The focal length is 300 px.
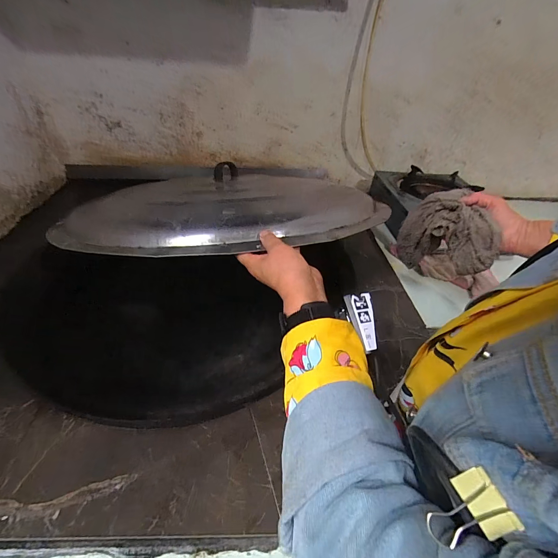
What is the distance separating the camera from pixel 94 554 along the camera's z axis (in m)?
0.33

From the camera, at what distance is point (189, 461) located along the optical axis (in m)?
0.39

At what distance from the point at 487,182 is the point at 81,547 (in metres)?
1.43

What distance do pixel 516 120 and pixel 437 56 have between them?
36.0 cm

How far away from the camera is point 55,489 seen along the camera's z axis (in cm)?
36.1

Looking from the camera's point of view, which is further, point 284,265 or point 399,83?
point 399,83

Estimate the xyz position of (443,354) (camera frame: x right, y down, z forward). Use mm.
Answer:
(144, 66, 263)

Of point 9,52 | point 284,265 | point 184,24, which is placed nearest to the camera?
point 284,265

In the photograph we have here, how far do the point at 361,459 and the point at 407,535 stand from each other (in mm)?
49

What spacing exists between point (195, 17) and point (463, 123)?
895mm

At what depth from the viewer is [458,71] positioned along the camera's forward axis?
2.931 ft

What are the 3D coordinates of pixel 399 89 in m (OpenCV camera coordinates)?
(0.359, -0.562, 0.895)

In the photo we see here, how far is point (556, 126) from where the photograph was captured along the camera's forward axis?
3.310 ft

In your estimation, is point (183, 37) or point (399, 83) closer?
point (399, 83)

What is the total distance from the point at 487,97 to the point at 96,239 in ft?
3.82

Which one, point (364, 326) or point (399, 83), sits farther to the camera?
point (399, 83)

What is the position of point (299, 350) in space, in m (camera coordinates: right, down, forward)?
(0.019, 0.067, 0.283)

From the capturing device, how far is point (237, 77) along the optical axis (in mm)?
885

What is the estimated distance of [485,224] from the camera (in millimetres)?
457

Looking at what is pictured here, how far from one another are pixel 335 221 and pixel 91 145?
901 millimetres

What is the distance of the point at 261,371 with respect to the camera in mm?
558

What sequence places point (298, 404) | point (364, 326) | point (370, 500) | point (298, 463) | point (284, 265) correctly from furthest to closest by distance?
point (284, 265) > point (364, 326) > point (298, 404) > point (298, 463) > point (370, 500)

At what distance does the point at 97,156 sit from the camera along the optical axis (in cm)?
98.3
